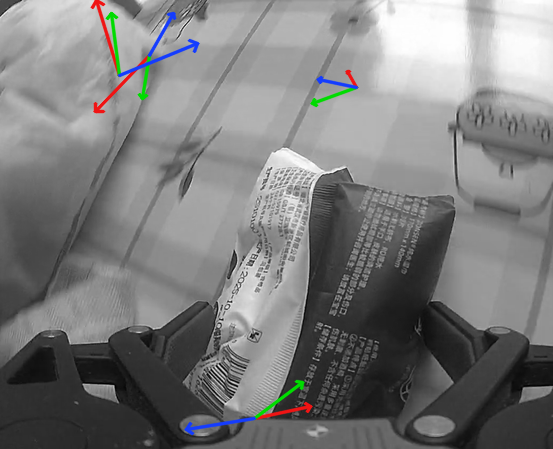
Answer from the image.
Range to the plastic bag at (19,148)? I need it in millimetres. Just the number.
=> 204
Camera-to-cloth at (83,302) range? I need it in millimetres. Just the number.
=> 234
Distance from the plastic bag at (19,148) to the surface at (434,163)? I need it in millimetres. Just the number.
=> 243
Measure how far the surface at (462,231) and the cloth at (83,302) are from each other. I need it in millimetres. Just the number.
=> 229
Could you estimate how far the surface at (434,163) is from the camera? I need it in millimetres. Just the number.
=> 201
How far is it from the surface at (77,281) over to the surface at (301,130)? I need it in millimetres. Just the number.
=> 182
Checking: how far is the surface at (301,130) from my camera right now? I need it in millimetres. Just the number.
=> 243
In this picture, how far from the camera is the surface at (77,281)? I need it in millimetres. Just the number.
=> 250
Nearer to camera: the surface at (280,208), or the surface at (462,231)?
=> surface at (280,208)
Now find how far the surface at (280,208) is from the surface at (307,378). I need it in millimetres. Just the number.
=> 60
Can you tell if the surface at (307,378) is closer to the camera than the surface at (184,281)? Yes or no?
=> yes
